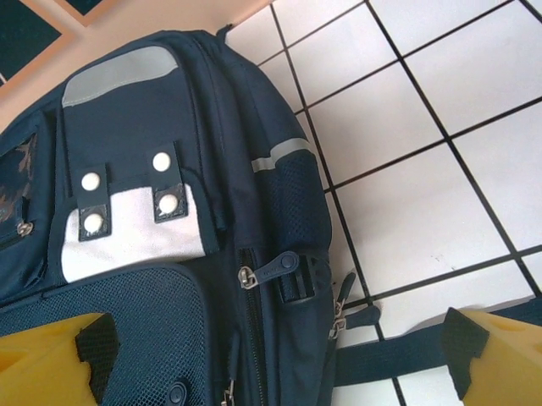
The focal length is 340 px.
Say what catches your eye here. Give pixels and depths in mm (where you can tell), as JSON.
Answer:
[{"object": "mesh pocket", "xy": [301, 203]}, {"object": "side strap", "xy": [398, 359], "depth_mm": 224}]

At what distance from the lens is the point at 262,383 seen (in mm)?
199

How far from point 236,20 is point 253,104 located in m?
0.28

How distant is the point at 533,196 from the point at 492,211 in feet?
0.08

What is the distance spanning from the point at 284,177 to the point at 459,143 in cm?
14.1

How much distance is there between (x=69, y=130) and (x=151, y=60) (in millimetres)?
92

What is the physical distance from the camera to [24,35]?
0.45 m

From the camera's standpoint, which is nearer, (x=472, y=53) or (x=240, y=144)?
(x=240, y=144)

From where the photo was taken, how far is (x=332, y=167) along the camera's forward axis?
1.003 feet

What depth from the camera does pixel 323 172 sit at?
12.15 inches

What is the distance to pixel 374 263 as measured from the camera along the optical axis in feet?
0.84

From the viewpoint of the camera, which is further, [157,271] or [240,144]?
[240,144]

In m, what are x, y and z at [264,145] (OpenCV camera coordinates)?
(-0.005, -0.047, 0.256)

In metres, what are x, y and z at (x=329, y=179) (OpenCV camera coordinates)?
(0.053, -0.024, 0.302)

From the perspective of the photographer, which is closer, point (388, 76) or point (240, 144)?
point (240, 144)

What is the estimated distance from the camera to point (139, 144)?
261 mm

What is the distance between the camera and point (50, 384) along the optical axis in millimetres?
68

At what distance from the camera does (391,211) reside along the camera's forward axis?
10.44 inches
